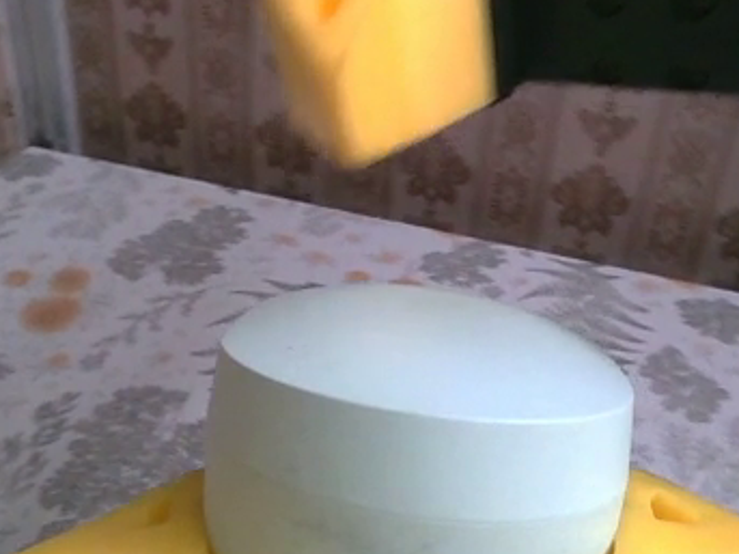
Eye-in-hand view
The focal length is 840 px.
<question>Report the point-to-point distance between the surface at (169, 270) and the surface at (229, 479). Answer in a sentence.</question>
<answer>distance from the surface at (169, 270) to the surface at (229, 479) is roughly 59.1cm</answer>
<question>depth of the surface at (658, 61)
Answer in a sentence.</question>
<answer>The z-distance from the camera to the surface at (658, 61) is 15.8cm.</answer>
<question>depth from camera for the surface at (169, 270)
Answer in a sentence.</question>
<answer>Measured from the camera, the surface at (169, 270) is 64.4cm away.</answer>
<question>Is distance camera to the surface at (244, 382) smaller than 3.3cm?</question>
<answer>no</answer>
